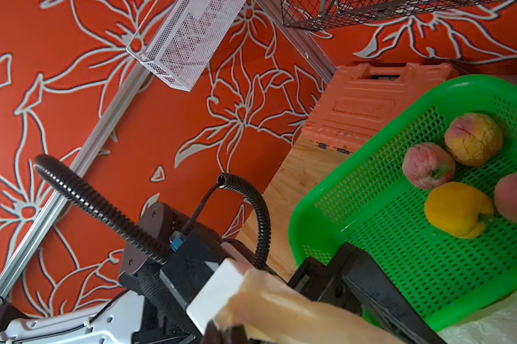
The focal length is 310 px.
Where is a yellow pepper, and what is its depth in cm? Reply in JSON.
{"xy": [458, 208], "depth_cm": 39.7}
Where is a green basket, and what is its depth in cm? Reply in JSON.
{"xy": [413, 253], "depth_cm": 47.1}
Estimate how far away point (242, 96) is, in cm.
80.4
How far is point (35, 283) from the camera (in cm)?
69.2
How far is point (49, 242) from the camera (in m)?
0.684
